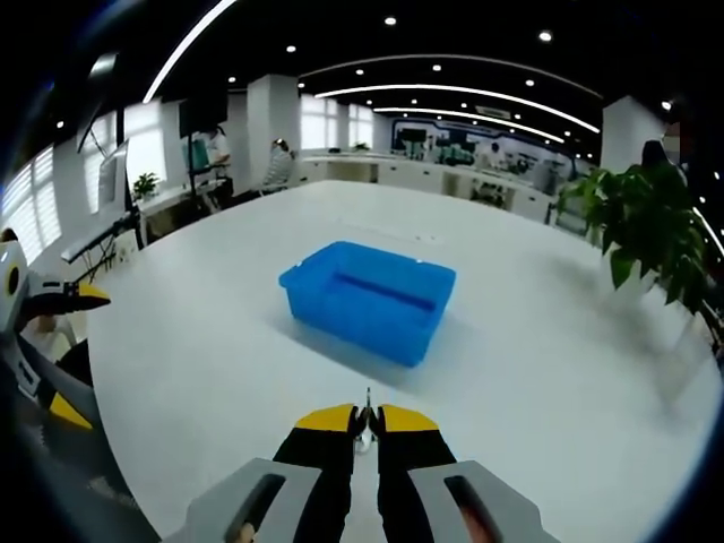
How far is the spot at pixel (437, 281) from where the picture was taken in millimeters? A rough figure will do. 277 mm
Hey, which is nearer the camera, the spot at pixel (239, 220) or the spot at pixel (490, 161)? The spot at pixel (239, 220)
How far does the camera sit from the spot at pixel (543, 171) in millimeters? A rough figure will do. 1958 mm
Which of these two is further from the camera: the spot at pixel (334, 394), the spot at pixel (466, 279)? The spot at pixel (466, 279)
